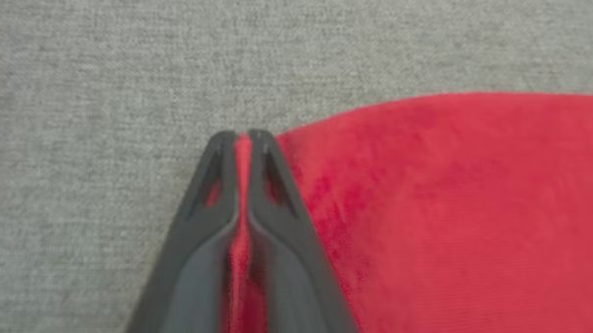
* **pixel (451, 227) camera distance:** 10.2cm.
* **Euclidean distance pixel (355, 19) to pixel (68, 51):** 7.4cm.
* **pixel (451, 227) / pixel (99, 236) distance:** 6.9cm.
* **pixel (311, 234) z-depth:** 7.9cm.
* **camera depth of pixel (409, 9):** 13.5cm.
